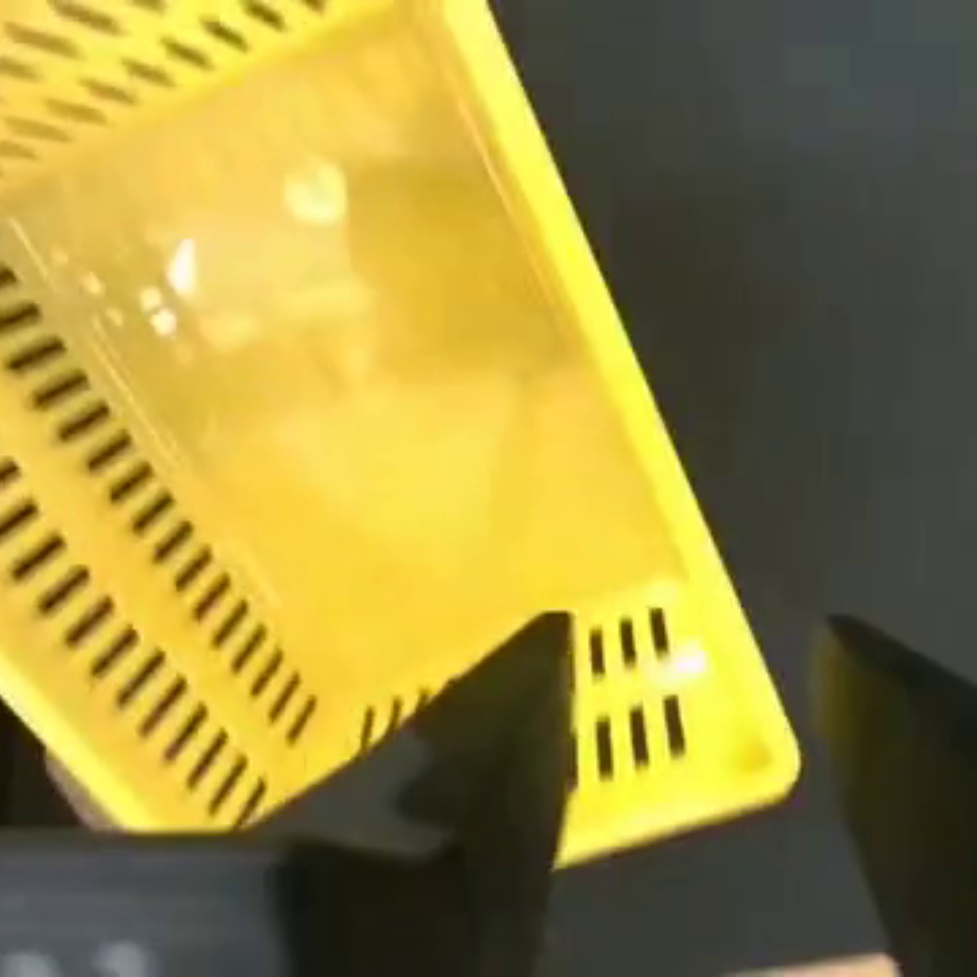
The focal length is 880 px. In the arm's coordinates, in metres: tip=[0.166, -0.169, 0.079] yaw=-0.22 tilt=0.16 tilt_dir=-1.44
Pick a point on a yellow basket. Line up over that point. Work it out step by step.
Yellow basket: pixel (191, 378)
Going straight down, the gripper lands at: (647, 403)
Error right in the image ~ -0.090 m
Error up in the image ~ 0.008 m
Image right, in the arm's axes = (cos(yaw), sin(yaw)) = (cos(-0.22), sin(-0.22)) = (0.976, -0.218)
Image up, in the arm's axes = (-sin(yaw), cos(yaw)) = (0.218, 0.976)
Move = error right * image right + error up * image up = -0.090 * (0.976, -0.218) + 0.008 * (0.218, 0.976) = (-0.086, 0.027) m
New position = tip + move = (0.166, -0.169) + (-0.086, 0.027) = (0.080, -0.142) m
Length of the move = sqrt((-0.086)**2 + 0.027**2) = 0.090 m
Lined up before moving (within 0.02 m)? 0.090 >= 0.02, so no
